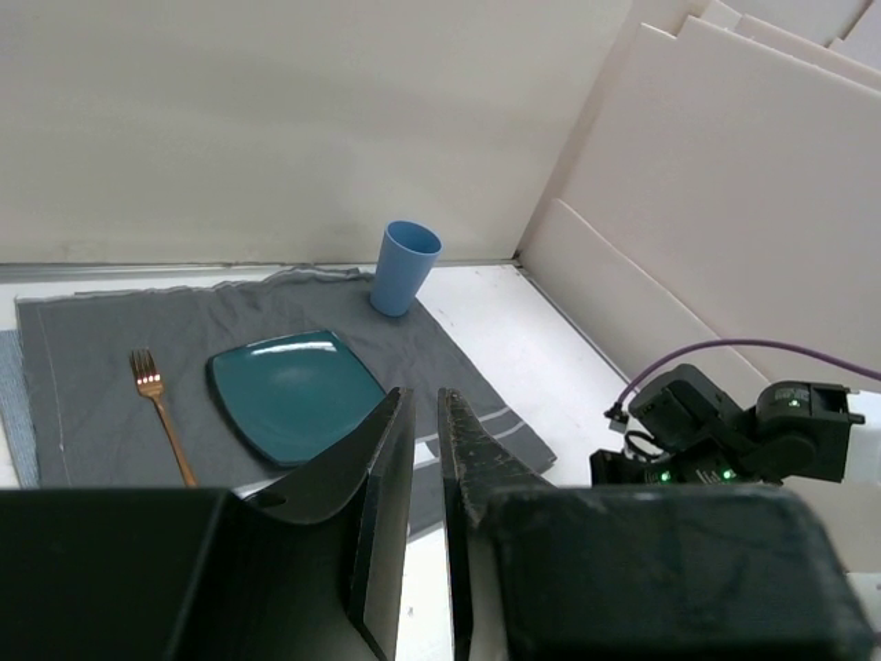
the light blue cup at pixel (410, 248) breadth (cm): 7.1
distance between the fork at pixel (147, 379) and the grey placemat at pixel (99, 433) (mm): 78
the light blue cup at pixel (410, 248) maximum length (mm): 139
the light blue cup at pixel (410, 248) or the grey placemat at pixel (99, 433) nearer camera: grey placemat
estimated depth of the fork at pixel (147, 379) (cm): 56.7
